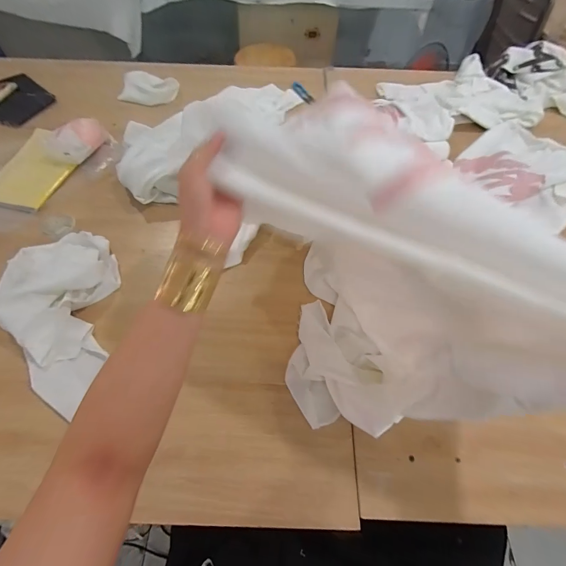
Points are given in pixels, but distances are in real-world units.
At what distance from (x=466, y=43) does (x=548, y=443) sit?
267.4 cm

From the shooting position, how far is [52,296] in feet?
1.642

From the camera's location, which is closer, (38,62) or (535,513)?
(535,513)

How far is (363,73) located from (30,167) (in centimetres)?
97.3

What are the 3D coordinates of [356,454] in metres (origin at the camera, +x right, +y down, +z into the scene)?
(0.108, 0.249, 0.435)

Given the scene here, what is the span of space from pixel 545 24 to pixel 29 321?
1.964 meters

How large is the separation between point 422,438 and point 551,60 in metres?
1.128

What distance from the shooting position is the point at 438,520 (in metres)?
0.395

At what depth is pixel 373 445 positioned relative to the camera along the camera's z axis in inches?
17.29

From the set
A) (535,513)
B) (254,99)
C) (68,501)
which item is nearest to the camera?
(68,501)

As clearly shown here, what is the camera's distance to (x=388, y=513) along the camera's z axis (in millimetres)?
398

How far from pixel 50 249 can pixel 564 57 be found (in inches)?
55.35

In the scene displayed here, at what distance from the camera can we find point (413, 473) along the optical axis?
1.380 feet

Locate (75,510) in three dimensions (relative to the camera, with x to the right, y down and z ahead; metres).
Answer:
(-0.147, 0.161, 0.211)

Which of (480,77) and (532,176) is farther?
(480,77)

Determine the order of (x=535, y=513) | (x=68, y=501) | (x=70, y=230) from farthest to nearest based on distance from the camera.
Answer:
(x=70, y=230) > (x=535, y=513) > (x=68, y=501)

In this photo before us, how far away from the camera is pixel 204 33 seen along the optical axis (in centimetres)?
188.4

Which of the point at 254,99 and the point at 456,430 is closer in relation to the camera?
the point at 456,430

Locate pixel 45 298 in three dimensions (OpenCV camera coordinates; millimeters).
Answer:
(-390, 26, 491)

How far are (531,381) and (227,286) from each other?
0.445 meters

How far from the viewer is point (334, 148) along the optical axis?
265 millimetres

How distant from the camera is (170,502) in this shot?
393 mm

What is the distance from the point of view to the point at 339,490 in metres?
0.414
